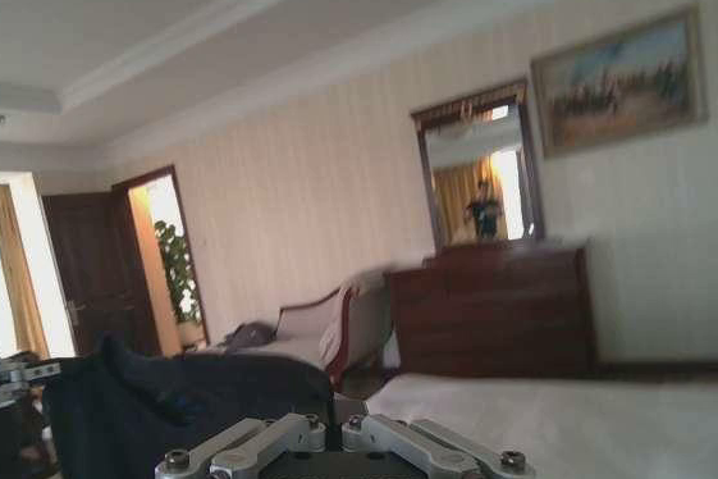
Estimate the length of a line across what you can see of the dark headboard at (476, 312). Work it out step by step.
Real size ≈ 111.8 cm
Endpoints: (393, 317), (589, 306)
Size in the image = √((589 - 393)² + (317 - 306)²) = 196 px
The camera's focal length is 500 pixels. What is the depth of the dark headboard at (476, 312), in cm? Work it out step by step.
Depth = focal length × real size / size in the image = 500 × 111.8 / 196 = 285.2 cm
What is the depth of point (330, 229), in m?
3.912
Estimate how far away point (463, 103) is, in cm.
316.8
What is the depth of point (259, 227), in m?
4.259
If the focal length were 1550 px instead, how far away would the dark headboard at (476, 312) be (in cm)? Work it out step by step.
Depth = focal length × real size / size in the image = 1550 × 111.8 / 196 = 884.1 cm
